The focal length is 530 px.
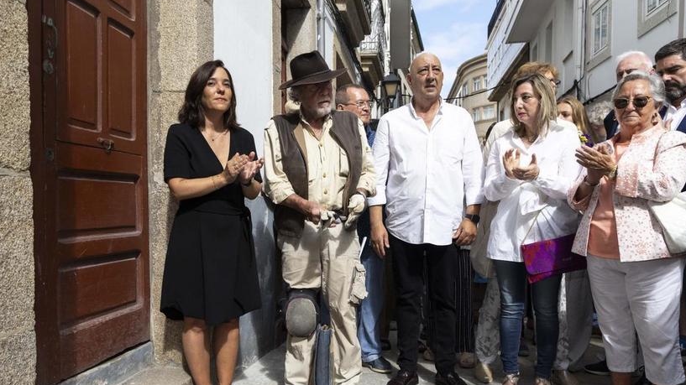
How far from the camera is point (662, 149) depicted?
8.45ft

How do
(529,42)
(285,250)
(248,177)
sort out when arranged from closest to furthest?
(248,177), (285,250), (529,42)

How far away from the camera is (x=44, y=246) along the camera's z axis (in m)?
2.35

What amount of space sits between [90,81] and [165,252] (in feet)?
3.44

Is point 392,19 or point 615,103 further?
point 392,19

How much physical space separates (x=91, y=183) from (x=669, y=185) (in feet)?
9.22

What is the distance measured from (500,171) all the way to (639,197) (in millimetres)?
808

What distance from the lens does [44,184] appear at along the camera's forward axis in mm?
2341

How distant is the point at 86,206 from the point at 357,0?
7464 mm

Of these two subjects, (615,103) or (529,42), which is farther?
(529,42)

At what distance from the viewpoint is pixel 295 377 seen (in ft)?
10.2

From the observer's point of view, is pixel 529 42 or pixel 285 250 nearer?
pixel 285 250

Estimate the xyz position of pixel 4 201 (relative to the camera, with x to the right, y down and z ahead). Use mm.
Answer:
(-1184, 32, 1855)

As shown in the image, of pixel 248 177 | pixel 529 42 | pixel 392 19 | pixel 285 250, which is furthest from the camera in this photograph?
pixel 392 19

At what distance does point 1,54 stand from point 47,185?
2.32 ft

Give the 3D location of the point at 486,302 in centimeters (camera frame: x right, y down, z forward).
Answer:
(96, 74, 355)

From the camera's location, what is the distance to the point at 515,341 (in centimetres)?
316

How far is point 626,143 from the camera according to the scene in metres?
2.80

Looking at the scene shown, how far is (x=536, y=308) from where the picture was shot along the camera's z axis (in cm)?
313

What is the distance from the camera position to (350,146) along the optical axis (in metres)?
3.10

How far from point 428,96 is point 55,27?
207 cm

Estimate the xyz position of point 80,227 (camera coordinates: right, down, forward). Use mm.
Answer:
(-1283, 172, 2588)

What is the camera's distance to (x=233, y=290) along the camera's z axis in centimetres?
281
